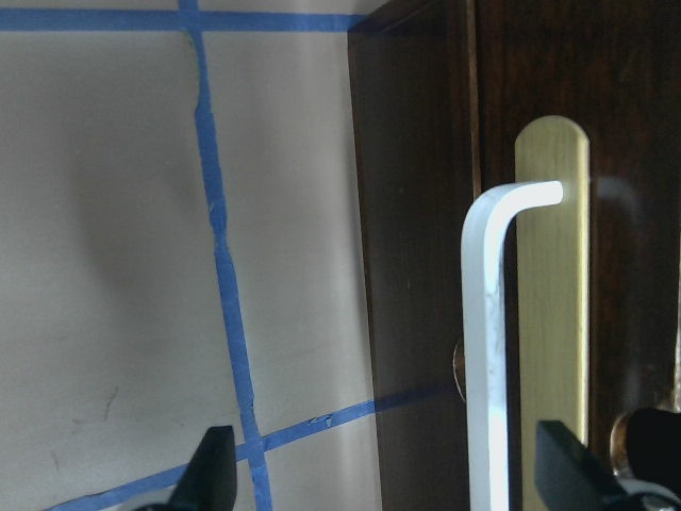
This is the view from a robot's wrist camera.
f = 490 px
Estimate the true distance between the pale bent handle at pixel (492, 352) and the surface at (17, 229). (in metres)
0.220 m.
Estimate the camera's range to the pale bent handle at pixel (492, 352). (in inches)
6.3 in.
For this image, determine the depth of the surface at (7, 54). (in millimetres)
223 mm.
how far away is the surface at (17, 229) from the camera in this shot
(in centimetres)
23.3 cm.
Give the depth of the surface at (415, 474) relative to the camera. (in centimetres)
28.8 cm.
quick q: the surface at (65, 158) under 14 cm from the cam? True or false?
False.
